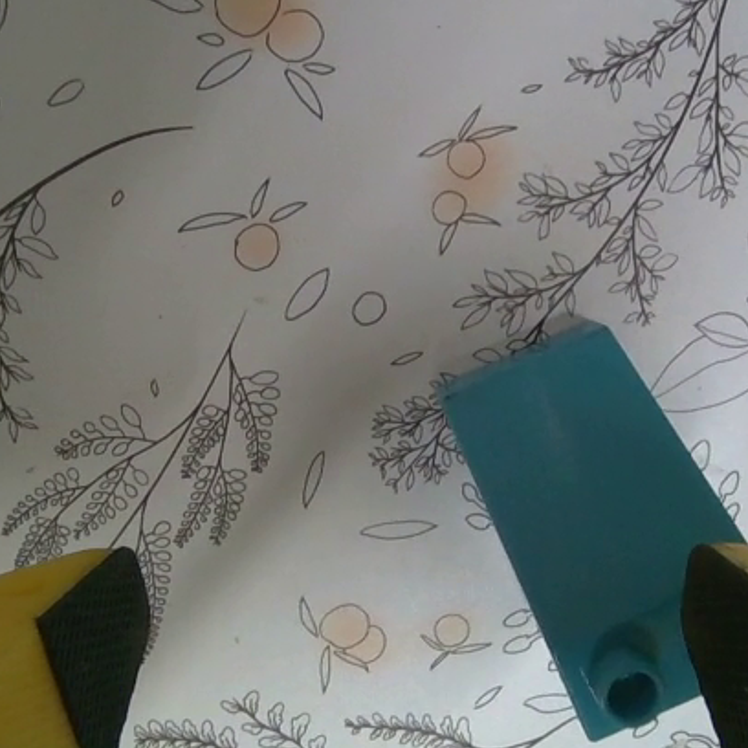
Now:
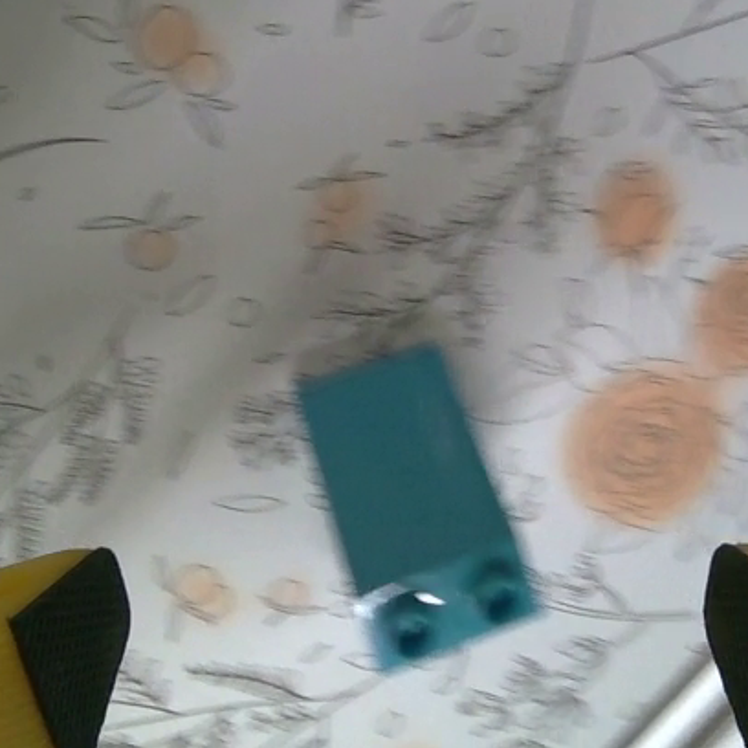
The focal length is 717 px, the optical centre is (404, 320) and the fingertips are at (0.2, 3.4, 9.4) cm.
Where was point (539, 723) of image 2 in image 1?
out of view
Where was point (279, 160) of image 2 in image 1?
[393, 125]
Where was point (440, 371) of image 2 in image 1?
[609, 356]
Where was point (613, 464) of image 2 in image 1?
out of view
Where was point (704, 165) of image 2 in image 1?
out of view
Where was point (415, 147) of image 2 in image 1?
[552, 90]
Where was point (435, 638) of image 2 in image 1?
[660, 693]
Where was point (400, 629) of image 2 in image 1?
[605, 680]
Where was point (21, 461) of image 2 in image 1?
[140, 500]
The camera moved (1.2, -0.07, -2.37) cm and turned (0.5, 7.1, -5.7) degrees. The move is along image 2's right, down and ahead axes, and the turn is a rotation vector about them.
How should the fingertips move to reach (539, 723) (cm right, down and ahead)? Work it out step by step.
In image 1: out of view, so can't triangulate
Depth by eye ≈ 17.4 cm
Right of the camera = (x - centre x) · depth / focal length = (539 - 404) · 17.4 / 717 = 3.3 cm
Down from the camera = (y - centre y) · depth / focal length = (723 - 320) · 17.4 / 717 = 9.8 cm
From the fingertips = (right, down, depth) - fingertips = (3.3, 9.8, 17.4) - (0.2, 3.4, 9.4) = (3.1, 6.4, 8.0) cm
Is that point where the fingertips would close? no
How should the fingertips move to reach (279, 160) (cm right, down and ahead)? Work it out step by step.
In image 1: (393, 125)
Lens distortion: small
Corrected for the turn = (393, 125) rotated by (-0.5, -7.1, 5.7) degrees = (323, 126)
Disparity in x = 323 - 279 = 44 px
Pixels from centre = 323 - 404 = -81 px
Depth = (focal length · move right - pixels from centre · move ahead) / disparity = (717 · 1.2 - (-81) · (-2.37)) / 44 = (860.4 - 191.97) / 44 = 668.43 / 44 = 15.2 cm
Right of the camera = (x - centre x) · depth / focal length = (279 - 404) · 15.2 / 717 = -2.6 cm
Down from the camera = (y - centre y) · depth / focal length = (160 - 320) · 15.2 / 717 = -3.4 cm
From the fingertips = (right, down, depth) - fingertips = (-2.6, -3.4, 15.2) - (0.2, 3.4, 9.4) = (-2.8, -6.8, 5.8) cm
Is that point where the fingertips would close? no
